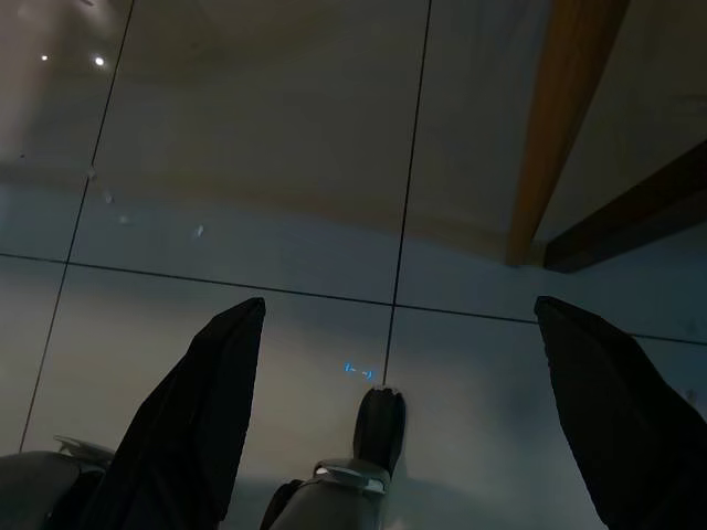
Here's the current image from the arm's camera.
[request] Is the spot at pixel (x=203, y=456) or the spot at pixel (x=132, y=110) the nearer one? Return JSON.
[reply] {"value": "spot at pixel (x=203, y=456)"}
[request] how far away is the spot at pixel (x=86, y=38) from the camera in this shot
[centimetres] Round it. Return JSON.
[reply] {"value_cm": 86}
[request] Guess how far the spot at pixel (x=477, y=499) is from the lens. [centimetres] Round it. Return JSON.
[reply] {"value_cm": 61}
[request] What's the camera's distance to the spot at pixel (x=417, y=434)? [centimetres] Round it. Return JSON.
[reply] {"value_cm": 64}
[request] Report the depth value at the spot at pixel (x=73, y=315). [centimetres] Round it. Return JSON.
[reply] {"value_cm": 76}
